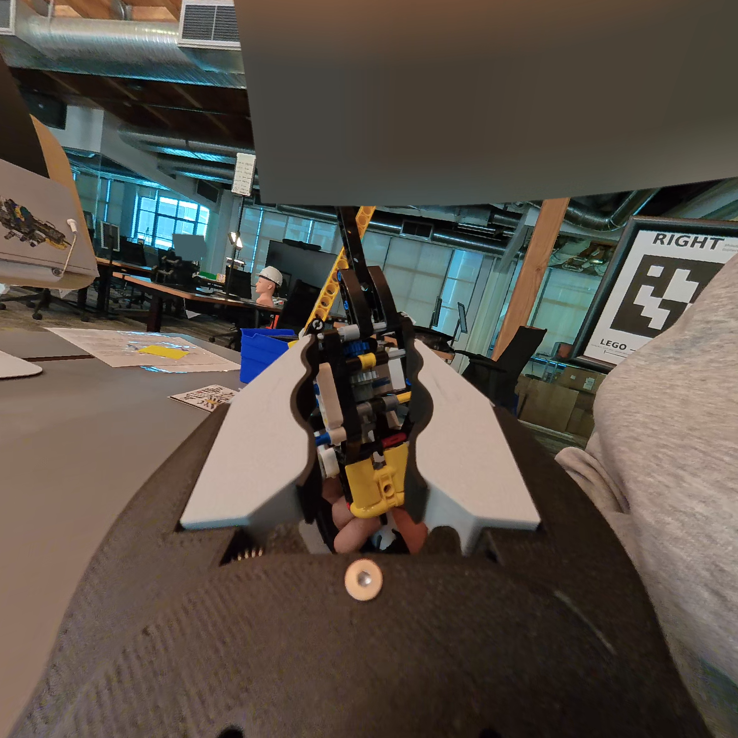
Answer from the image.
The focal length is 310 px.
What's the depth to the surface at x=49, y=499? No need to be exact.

~23 cm

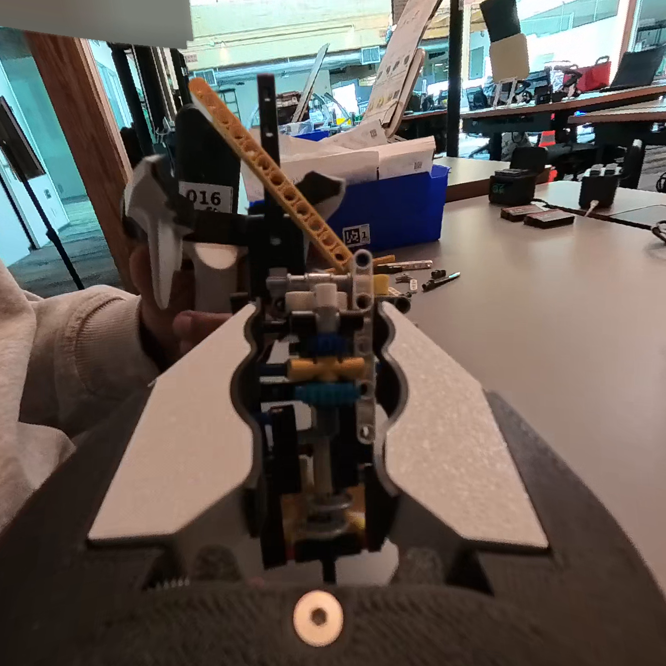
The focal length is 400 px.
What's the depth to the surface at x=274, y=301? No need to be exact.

~15 cm

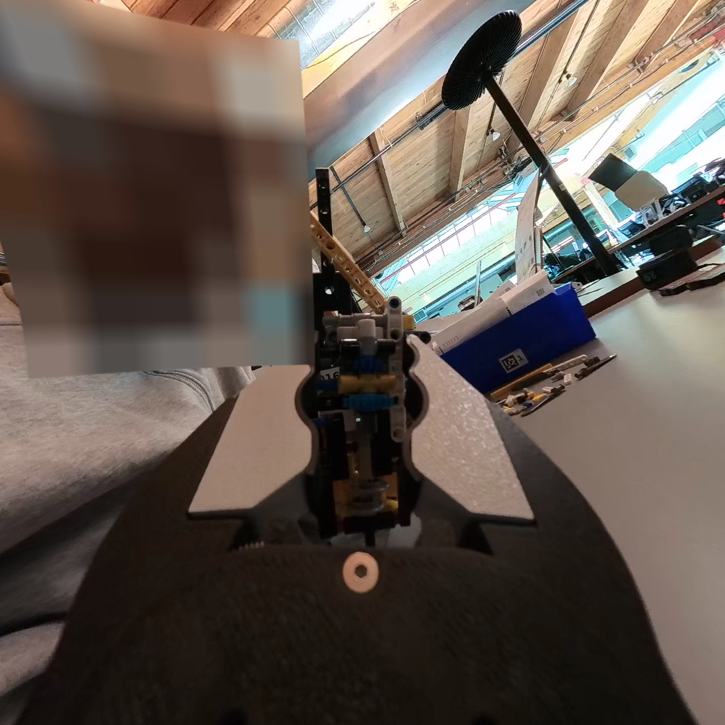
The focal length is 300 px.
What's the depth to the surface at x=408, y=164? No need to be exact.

~468 cm

